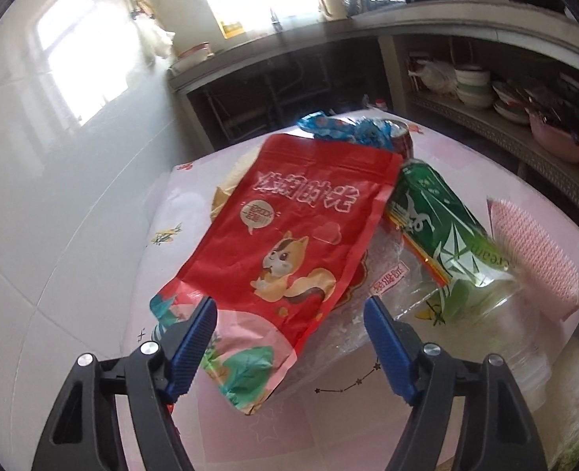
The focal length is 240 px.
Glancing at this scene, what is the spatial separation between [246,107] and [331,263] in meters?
1.542

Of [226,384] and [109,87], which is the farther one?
[109,87]

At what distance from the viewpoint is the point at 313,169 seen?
0.672 feet

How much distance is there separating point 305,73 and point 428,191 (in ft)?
4.598

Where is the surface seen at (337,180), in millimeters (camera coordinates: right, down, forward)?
(39, -44, 189)

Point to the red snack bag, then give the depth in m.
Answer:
(287,227), 0.186 m

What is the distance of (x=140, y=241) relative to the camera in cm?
41.1

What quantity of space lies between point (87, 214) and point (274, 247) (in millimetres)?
328

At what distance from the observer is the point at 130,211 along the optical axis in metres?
0.407

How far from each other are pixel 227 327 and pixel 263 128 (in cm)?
158.1

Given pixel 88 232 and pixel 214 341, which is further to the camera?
pixel 88 232

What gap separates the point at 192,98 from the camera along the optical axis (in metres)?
1.046

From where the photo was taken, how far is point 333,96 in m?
1.330

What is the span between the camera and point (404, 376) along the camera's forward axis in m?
0.065

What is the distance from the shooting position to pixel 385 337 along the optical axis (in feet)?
0.278

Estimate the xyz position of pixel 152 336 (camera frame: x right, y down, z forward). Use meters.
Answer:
(-0.157, 0.114, 0.228)

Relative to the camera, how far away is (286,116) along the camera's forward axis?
4.670ft
